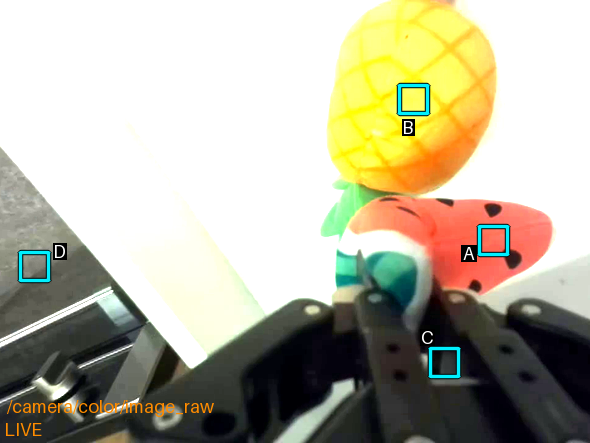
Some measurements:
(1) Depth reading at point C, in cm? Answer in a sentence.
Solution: The estimated depth of point C from the camera is 12.2 centimeters.
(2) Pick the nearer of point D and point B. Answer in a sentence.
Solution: Out of point D and point B, closest to the camera is point B.
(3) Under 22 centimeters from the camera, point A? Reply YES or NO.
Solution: YES
